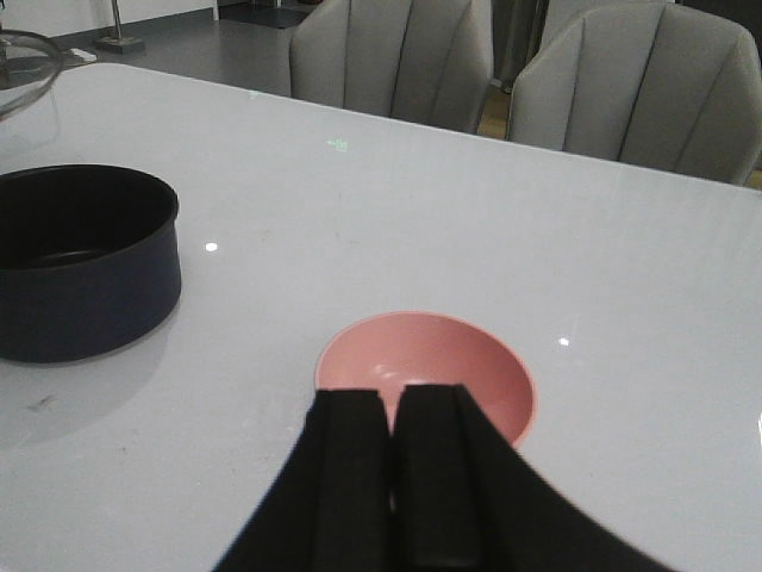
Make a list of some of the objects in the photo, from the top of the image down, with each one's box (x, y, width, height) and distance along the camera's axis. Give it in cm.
1. gray upholstered chair: [291, 0, 202, 132], 133.9 cm
2. gray upholstered chair: [506, 2, 256, 183], 117.2 cm
3. black pot: [0, 166, 181, 196], 38.0 cm
4. pink bowl: [316, 311, 220, 135], 40.7 cm

